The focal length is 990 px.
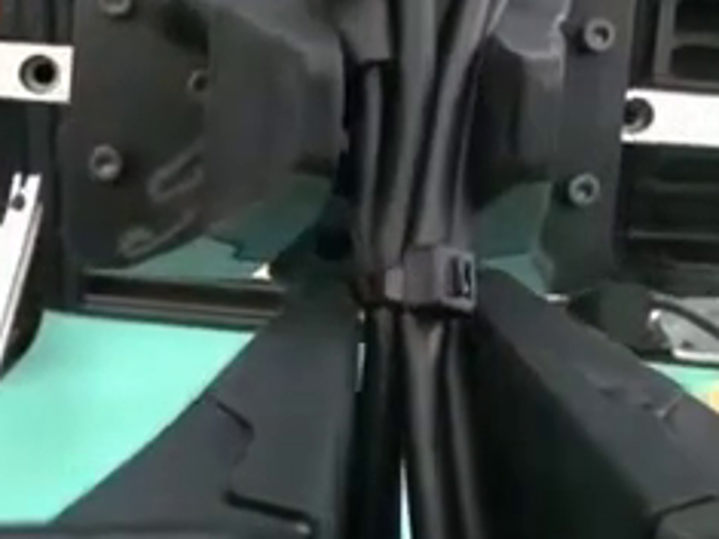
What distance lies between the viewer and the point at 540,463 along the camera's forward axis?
3.20 inches

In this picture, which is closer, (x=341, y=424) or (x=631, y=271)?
(x=341, y=424)

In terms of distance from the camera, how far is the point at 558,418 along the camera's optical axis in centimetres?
7.7

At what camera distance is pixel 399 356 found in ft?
0.319

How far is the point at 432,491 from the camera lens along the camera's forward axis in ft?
0.305

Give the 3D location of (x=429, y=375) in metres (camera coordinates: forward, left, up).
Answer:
(0.096, -0.007, -0.010)

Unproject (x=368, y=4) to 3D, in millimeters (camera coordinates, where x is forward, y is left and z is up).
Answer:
(102, -1, 28)

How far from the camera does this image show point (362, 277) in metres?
0.100

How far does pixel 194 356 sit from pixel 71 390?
2.99 inches

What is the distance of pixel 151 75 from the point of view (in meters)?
0.136

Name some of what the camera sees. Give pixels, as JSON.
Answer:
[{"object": "small tie", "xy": [420, 289]}]

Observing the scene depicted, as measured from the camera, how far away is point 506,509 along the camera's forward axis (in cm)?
9.0

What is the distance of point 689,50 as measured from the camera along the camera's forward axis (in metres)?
0.172

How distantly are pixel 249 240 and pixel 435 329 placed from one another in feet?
0.097

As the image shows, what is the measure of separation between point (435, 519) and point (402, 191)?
0.032 m

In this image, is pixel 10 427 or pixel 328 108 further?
pixel 10 427

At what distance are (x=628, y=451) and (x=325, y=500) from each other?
21 mm

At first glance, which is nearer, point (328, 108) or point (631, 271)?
point (328, 108)
